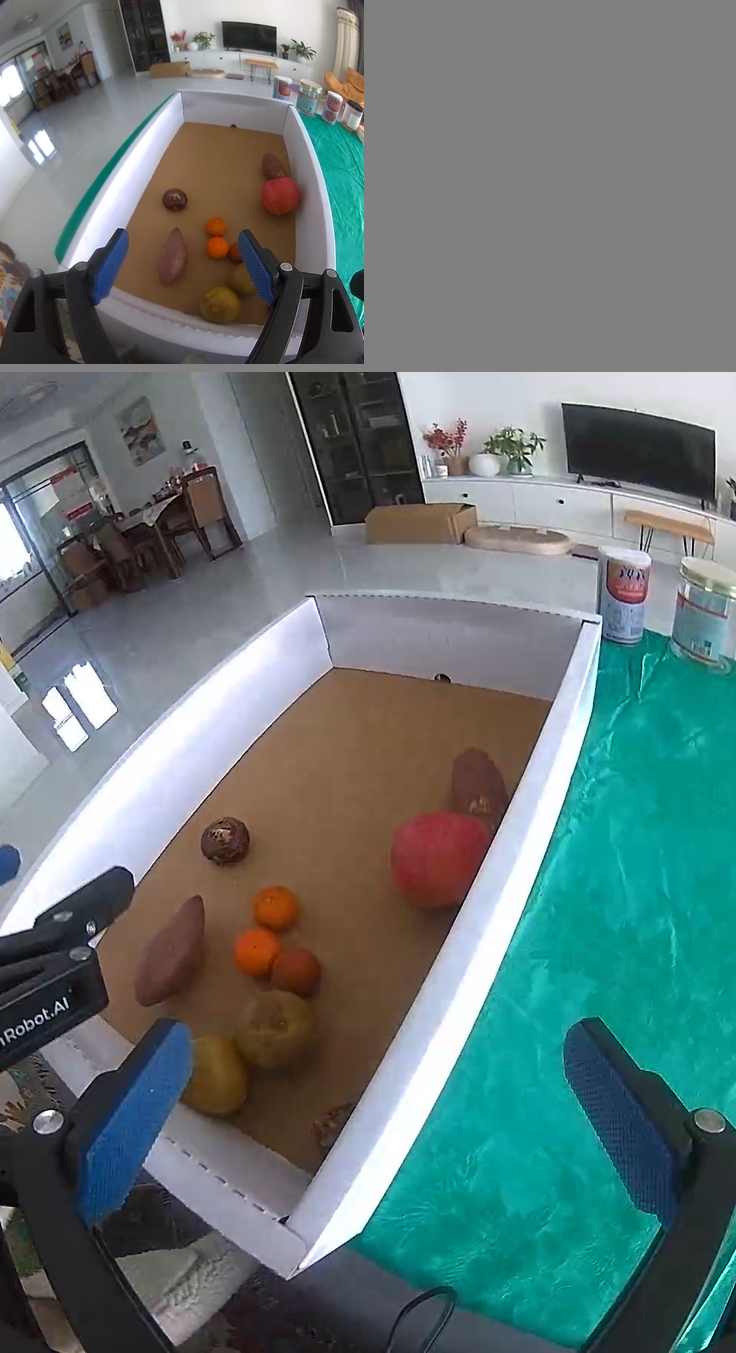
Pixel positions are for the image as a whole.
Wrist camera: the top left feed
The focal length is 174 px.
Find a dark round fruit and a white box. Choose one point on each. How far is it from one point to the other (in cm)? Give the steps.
Dark round fruit: at (174, 199), depth ≈ 27.4 cm
White box: at (156, 157), depth ≈ 34.2 cm
Gap across the image ≈ 8.7 cm
Depth gap = 34.2 - 27.4 = 6.8 cm
Straight-line distance = sqrt(gap across the image^2 + depth gap^2) = sqrt(8.7^2 + 6.8^2) = 11.0 cm
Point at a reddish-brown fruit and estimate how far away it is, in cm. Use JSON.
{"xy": [234, 252], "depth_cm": 21.4}
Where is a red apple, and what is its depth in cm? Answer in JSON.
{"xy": [279, 195], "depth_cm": 22.0}
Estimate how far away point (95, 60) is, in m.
2.792
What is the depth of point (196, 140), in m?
0.401
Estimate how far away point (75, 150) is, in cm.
155.8
